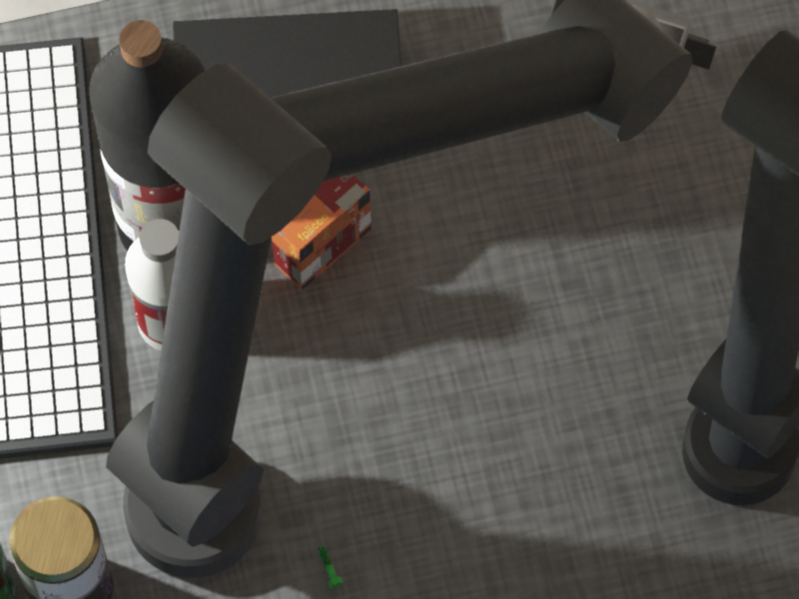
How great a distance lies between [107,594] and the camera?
2428 millimetres

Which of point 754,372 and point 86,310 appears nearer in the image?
point 754,372

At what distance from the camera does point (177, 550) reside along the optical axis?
243.1cm

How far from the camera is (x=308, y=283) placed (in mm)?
2552

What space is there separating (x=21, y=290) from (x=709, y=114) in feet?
1.889

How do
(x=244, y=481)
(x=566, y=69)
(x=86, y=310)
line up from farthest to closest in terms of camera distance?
(x=86, y=310) → (x=244, y=481) → (x=566, y=69)

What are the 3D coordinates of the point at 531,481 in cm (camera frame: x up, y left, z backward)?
(-14.1, -10.3, -248.8)

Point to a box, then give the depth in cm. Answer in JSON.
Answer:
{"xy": [323, 230], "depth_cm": 249.3}

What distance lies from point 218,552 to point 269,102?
0.512 m

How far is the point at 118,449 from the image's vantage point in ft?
7.754

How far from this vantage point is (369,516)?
8.130 ft

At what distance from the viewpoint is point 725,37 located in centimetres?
264.3

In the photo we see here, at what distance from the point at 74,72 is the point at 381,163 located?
575 mm

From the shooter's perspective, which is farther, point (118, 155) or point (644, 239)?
point (644, 239)

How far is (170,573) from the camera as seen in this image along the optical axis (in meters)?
2.455

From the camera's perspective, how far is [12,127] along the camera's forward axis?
102.21 inches

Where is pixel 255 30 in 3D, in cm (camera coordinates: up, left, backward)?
(21.8, 11.7, -259.1)

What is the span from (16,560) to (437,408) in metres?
0.370
